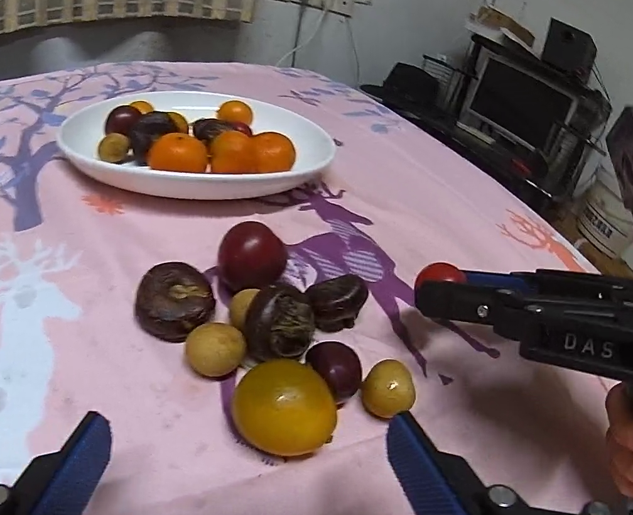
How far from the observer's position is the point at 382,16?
4.161 ft

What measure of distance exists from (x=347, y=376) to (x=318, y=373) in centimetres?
1.3

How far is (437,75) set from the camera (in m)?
1.423

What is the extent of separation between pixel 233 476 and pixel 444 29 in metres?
1.783

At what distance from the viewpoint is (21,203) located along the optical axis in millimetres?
228

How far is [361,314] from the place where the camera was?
22.8 centimetres

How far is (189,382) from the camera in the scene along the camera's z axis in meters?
0.159

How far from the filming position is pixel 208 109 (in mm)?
425

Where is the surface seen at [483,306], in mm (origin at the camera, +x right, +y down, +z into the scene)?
(75, 19, 160)

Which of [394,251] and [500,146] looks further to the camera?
[500,146]

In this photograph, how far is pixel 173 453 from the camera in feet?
0.427

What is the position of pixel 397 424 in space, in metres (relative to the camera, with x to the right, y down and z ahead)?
(0.024, 0.045, 0.098)

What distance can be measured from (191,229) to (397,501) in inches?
7.98

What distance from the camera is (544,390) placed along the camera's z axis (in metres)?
0.217

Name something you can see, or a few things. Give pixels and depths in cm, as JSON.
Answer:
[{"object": "yellow fruit", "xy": [284, 407], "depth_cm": 13.2}]

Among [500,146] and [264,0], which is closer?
[264,0]

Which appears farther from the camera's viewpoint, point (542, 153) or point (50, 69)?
point (542, 153)

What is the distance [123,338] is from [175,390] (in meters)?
0.039
